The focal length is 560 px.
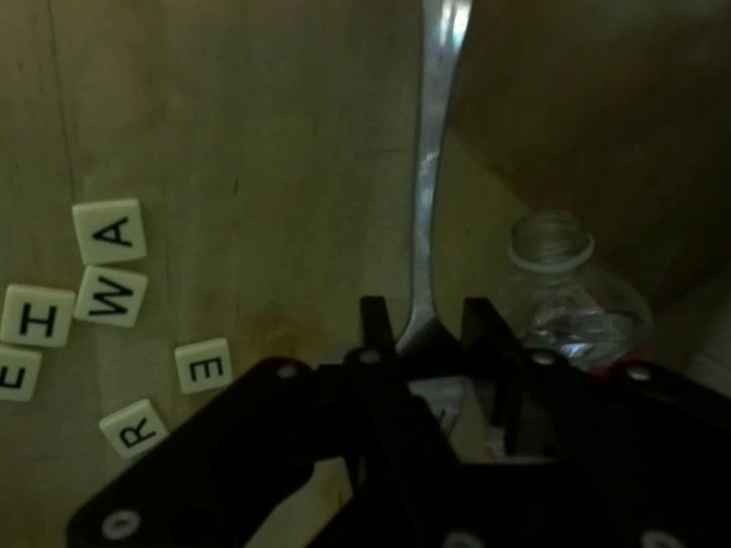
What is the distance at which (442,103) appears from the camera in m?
0.156

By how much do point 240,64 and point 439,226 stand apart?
95 millimetres

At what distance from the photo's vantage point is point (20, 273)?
158 mm

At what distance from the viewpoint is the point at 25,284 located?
16.0cm

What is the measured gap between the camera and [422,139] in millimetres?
158

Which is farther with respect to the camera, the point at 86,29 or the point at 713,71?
the point at 713,71

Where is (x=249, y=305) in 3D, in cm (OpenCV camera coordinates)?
(-4.1, 1.1, 19.6)

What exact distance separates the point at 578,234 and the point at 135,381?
0.535 feet

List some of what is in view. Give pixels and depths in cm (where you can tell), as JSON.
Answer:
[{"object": "clear bottle", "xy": [571, 312]}, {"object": "metal fork", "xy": [431, 152], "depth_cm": 15.8}]

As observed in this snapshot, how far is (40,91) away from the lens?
14.2 centimetres

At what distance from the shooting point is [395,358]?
12.8 cm

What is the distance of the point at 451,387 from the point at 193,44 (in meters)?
0.122

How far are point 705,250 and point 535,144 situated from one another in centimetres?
12.2

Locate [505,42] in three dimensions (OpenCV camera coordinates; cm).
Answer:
(4.6, -7.8, 19.2)

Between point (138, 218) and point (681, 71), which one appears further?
point (681, 71)

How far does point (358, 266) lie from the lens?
8.20 inches

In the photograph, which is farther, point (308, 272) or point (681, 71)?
point (681, 71)

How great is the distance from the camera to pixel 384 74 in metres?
0.180
